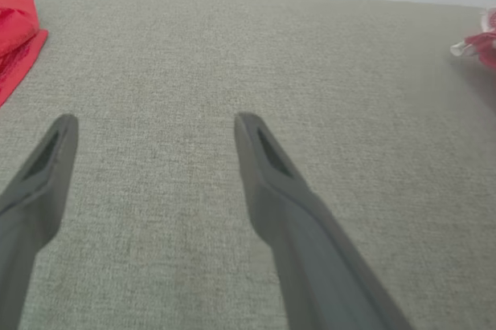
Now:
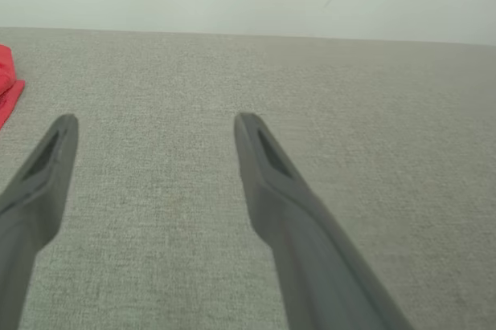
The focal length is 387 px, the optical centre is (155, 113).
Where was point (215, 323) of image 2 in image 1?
[253, 285]
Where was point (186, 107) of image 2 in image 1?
[219, 62]
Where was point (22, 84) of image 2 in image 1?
[45, 34]
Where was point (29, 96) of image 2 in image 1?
[53, 46]
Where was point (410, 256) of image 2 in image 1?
[464, 225]
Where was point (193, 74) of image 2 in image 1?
[226, 29]
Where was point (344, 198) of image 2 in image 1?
[392, 162]
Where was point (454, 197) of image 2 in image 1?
out of view
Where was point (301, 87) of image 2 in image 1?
[342, 46]
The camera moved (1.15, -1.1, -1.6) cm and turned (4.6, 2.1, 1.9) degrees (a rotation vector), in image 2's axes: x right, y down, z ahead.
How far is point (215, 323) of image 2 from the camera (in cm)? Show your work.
Match in image 1: (253, 285)
Lens distortion: small
Corrected for the turn = (253, 285) rotated by (-4.6, -2.1, -1.9) degrees = (248, 319)
Parallax in x = 248 - 215 = 33 px
Pixels from centre = 248 - 155 = 93 px
Depth = (focal length × move right - pixels from centre × move ahead) / parallax = (387 × 1.15 - 93 × (-1.6)) / 33 = (445.05 - (-148.8)) / 33 = 593.85 / 33 = 18.0 cm
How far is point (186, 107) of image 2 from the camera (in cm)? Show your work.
Match in image 1: (219, 62)
Lens distortion: small
Corrected for the turn = (219, 62) rotated by (-4.6, -2.1, -1.9) degrees = (203, 92)
Parallax in x = 203 - 186 = 17 px
Pixels from centre = 203 - 155 = 48 px
Depth = (focal length × move right - pixels from centre × move ahead) / parallax = (387 × 1.15 - 48 × (-1.6)) / 17 = (445.05 - (-76.8)) / 17 = 521.85 / 17 = 30.7 cm
